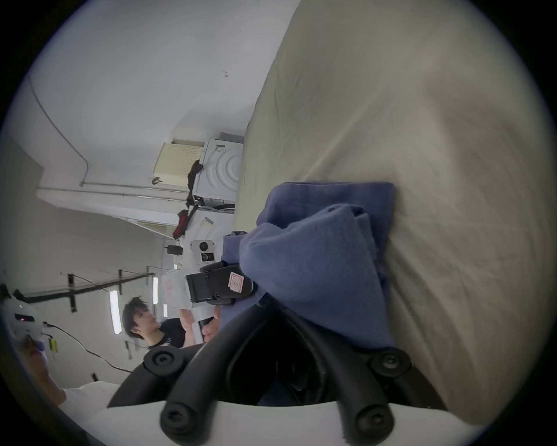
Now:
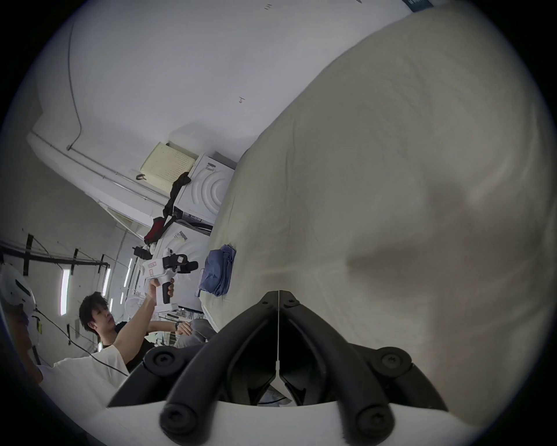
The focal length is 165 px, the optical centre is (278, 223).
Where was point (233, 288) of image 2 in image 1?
hidden
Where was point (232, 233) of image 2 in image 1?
[247, 197]
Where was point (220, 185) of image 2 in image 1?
[234, 161]
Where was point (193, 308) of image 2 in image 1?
hidden
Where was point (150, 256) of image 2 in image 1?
[181, 250]
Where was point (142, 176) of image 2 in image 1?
[157, 179]
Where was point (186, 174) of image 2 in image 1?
[198, 162]
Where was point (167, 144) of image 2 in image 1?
[172, 142]
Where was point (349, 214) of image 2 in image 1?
[339, 85]
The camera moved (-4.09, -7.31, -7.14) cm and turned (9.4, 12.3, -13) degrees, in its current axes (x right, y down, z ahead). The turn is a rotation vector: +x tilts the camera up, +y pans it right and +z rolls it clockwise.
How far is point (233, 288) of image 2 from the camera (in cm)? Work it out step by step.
In image 1: hidden, so can't triangulate
Depth ≈ 41.9 cm
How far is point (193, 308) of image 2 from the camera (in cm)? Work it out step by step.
In image 1: hidden, so can't triangulate
Depth ≈ 96.6 cm
